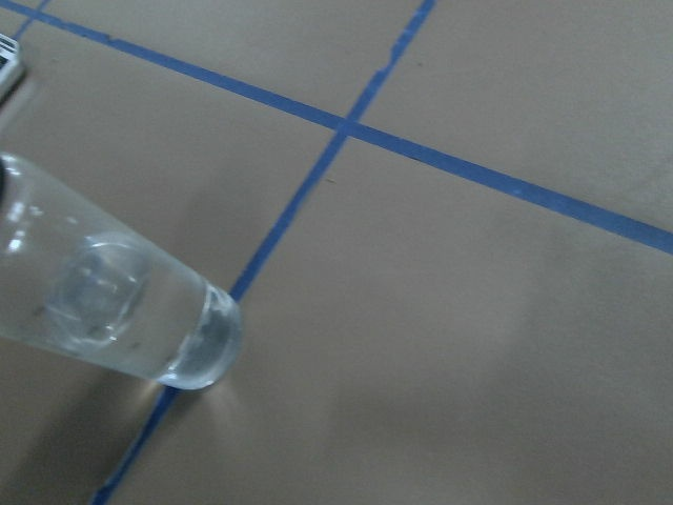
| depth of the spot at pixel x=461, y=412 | 22.6 centimetres. |
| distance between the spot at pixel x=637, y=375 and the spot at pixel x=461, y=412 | 7.8 centimetres. |
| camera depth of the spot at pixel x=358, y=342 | 25.5 centimetres. |
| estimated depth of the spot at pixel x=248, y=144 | 33.0 centimetres. |
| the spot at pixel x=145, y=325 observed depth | 21.1 centimetres. |
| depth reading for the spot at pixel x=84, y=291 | 18.3 centimetres. |
